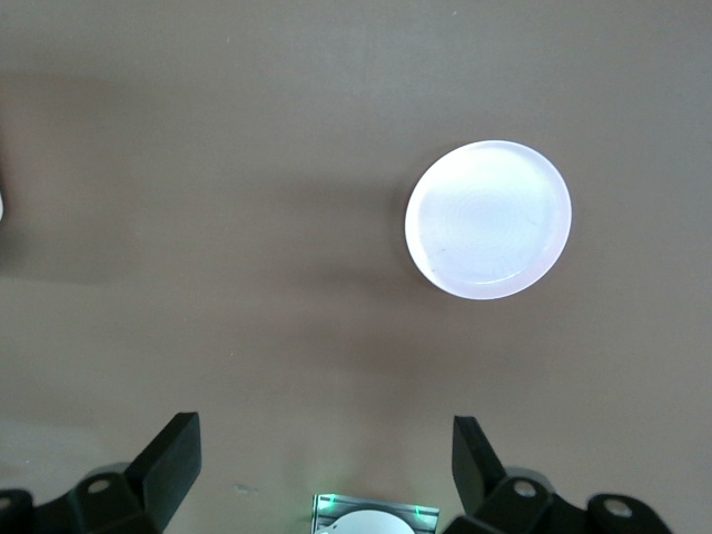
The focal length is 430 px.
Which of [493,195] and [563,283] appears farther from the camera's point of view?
[563,283]

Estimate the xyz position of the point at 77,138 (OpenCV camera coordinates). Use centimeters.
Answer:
(-33.6, -15.6, 50.9)

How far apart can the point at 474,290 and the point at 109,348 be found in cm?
50.8

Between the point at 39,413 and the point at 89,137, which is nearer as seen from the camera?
the point at 89,137

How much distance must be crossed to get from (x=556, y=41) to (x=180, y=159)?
433mm

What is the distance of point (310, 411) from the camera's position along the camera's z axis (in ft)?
2.017

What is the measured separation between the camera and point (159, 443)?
126 mm

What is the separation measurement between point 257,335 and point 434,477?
1.109ft

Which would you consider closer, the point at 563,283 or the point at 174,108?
the point at 174,108

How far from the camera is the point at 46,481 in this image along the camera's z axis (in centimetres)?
70.3

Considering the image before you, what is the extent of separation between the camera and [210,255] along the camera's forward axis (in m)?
0.546

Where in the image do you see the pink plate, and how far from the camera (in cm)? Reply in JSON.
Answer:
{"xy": [488, 218], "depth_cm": 49.9}

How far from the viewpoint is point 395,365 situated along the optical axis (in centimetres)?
57.9

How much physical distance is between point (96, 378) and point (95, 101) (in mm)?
387

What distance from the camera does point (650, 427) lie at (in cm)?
58.1

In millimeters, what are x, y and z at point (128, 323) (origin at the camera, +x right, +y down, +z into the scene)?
(-317, 75, 590)

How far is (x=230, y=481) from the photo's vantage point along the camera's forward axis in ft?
2.203

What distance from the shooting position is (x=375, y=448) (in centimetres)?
62.8
